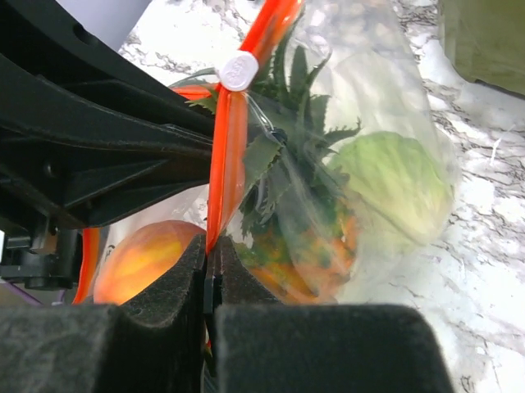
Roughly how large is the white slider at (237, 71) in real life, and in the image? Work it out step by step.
True span ~ 1.6 cm
Edges: (221, 84), (255, 59)
Span in pixels = sqrt((255 - 221)**2 + (84 - 59)**2) = 42 px
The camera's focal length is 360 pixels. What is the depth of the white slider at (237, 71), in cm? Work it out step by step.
Depth = focal length * true span / span in pixels = 360 * 1.6 / 42 = 13.7 cm
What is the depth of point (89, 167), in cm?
14.3
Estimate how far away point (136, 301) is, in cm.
8.1
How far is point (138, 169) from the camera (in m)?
0.144
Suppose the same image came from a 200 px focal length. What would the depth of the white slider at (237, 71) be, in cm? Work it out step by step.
Depth = focal length * true span / span in pixels = 200 * 1.6 / 42 = 7.6 cm
